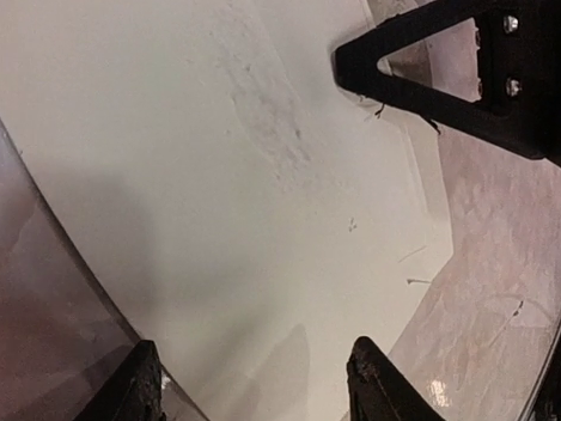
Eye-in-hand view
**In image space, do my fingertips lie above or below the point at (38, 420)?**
Above.

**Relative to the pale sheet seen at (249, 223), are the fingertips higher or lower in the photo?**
Lower.

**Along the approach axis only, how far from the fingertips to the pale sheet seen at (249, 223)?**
Approximately 35 millimetres.

